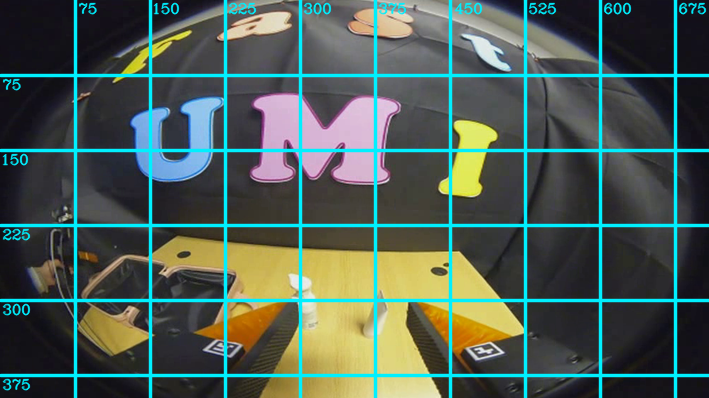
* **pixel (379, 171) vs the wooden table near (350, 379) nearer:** the wooden table near (350, 379)
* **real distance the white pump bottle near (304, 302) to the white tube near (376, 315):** 13.2 centimetres
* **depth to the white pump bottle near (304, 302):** 30.5 centimetres
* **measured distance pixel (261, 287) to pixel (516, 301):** 103.5 centimetres
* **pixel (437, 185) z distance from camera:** 61.3 centimetres
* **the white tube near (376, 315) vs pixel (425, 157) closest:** the white tube near (376, 315)
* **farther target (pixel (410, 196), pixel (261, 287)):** pixel (410, 196)
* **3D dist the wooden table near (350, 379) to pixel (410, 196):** 55.5 centimetres
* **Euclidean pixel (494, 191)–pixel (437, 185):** 24.1 centimetres
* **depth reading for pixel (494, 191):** 63.2 centimetres
